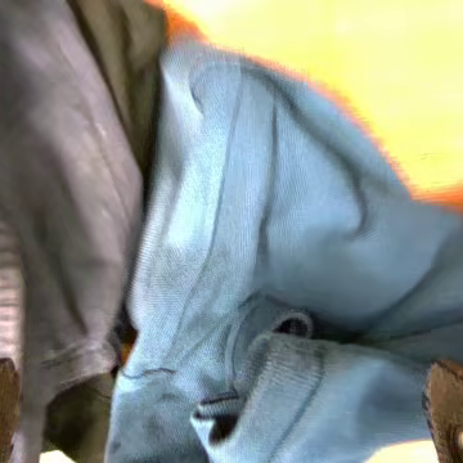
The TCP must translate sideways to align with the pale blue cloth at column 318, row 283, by 1.9 inches to the right.
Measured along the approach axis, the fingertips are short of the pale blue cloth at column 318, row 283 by 4.3 inches.
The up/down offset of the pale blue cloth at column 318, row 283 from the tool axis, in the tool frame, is 1.8 inches down.
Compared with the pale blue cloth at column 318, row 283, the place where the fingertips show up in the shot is lower.
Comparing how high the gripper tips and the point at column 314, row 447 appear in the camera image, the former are higher.
